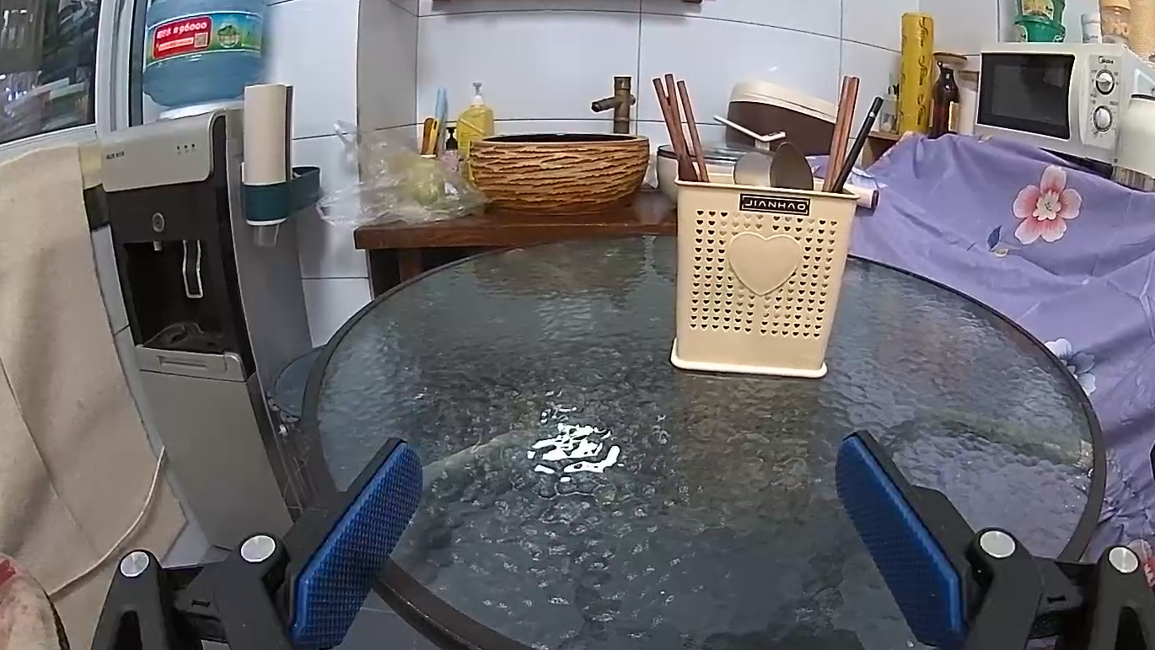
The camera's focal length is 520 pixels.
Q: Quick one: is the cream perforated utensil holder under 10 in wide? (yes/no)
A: Yes.
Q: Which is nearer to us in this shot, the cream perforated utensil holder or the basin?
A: The cream perforated utensil holder.
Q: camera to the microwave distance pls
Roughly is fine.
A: 31 in.
